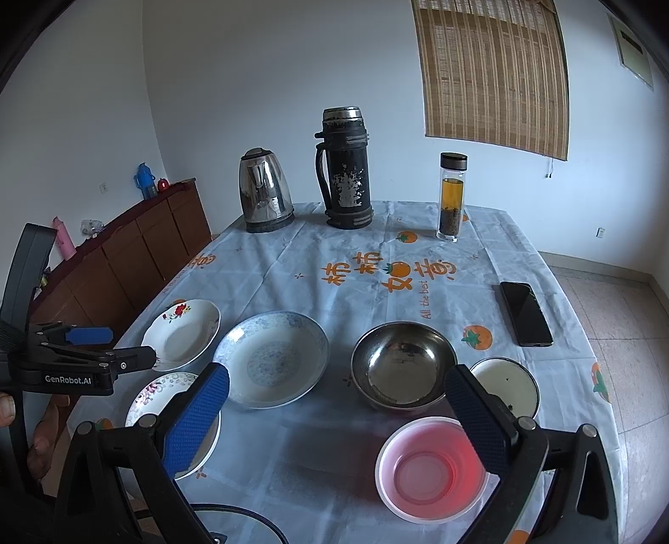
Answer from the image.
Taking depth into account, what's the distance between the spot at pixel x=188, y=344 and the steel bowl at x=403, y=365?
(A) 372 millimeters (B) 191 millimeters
A
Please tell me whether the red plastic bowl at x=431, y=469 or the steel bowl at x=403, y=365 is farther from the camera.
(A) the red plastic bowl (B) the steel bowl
B
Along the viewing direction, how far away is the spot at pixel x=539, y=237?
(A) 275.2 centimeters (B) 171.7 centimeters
B
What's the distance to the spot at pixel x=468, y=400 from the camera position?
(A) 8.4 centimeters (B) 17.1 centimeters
A
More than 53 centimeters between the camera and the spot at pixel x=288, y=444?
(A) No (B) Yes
A
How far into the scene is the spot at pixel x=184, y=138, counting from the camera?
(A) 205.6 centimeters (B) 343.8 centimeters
A
